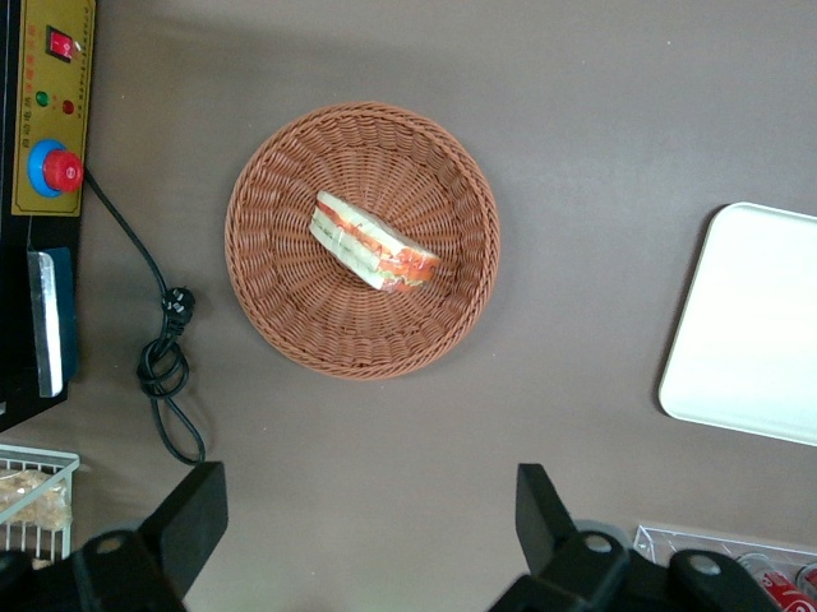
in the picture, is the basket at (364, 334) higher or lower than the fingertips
higher
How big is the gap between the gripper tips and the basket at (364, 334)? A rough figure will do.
17 inches
